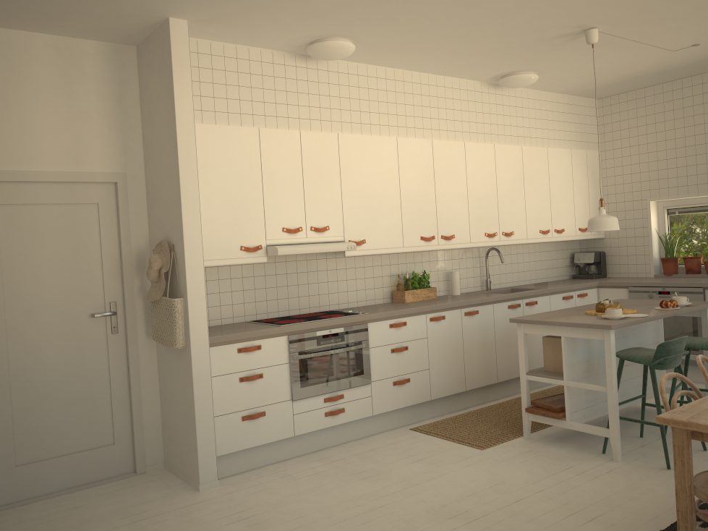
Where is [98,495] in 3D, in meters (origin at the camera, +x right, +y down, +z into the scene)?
(-1.58, 1.43, 3.99)

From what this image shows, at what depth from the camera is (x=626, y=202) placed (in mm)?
6862

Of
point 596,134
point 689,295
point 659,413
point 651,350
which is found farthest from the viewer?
point 596,134

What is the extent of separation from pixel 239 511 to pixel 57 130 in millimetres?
2592

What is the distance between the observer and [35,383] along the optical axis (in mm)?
3998

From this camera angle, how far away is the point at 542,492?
11.9ft

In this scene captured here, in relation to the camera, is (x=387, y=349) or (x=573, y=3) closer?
(x=573, y=3)

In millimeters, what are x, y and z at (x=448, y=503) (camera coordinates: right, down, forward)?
(516, 1308, 3540)

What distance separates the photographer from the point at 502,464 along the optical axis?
4093 millimetres

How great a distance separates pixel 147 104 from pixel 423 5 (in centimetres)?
190

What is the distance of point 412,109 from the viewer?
542 centimetres

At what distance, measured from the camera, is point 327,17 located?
4.03 meters

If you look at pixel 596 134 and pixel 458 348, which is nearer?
pixel 458 348

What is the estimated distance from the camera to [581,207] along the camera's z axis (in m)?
6.83

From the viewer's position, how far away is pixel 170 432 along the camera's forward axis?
14.1ft

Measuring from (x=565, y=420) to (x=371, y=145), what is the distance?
99.2 inches

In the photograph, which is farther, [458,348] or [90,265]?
[458,348]

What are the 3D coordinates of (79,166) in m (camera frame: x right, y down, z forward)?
(-1.77, -0.64, 4.13)

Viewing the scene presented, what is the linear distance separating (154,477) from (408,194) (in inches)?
114

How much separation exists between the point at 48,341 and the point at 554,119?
513 cm

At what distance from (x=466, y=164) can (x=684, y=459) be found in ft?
12.5

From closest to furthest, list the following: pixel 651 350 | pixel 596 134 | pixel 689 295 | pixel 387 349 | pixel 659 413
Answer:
pixel 659 413
pixel 651 350
pixel 387 349
pixel 689 295
pixel 596 134

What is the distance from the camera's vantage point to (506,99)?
20.2ft
